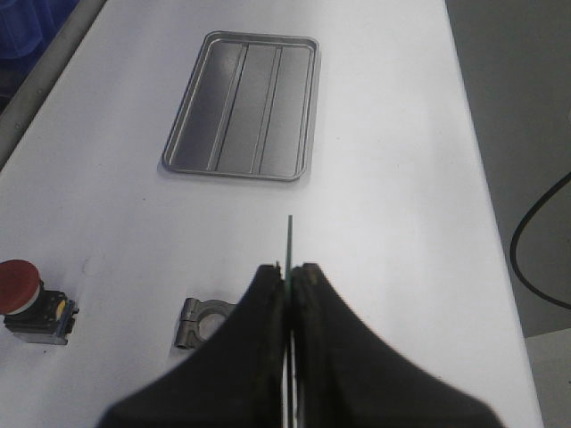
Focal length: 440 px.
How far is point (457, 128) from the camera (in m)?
0.481
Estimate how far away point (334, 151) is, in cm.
46.1
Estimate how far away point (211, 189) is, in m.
0.429
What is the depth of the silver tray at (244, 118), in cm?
49.7
